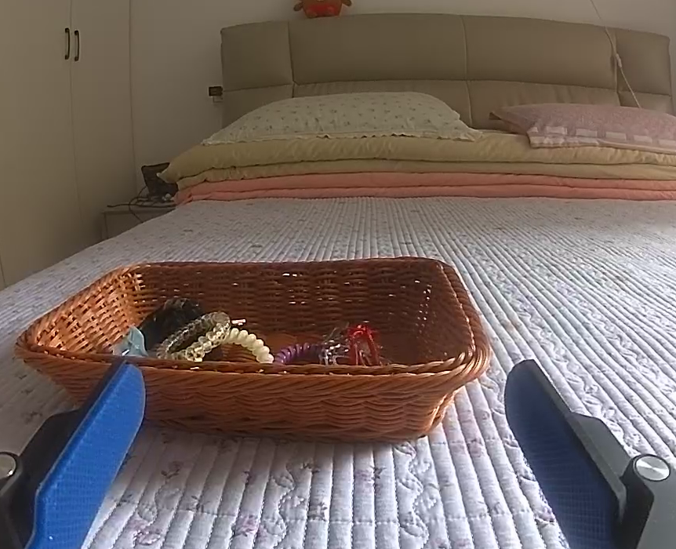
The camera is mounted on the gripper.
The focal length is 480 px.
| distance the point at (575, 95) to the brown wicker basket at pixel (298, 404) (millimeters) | 1809 |
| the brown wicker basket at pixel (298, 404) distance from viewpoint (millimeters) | 247 |
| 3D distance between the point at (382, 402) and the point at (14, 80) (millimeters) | 1588 |
